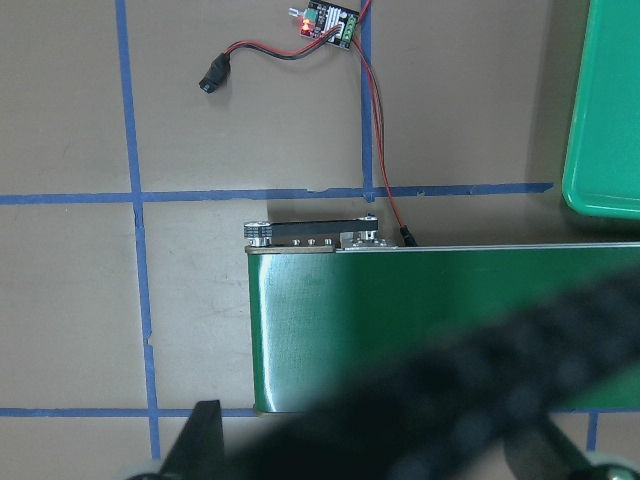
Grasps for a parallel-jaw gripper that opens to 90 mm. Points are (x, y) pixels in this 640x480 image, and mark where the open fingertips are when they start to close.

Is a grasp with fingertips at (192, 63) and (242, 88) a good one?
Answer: Yes

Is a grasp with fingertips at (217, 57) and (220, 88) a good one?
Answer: No

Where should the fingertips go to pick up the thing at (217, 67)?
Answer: [[202, 65], [234, 85]]

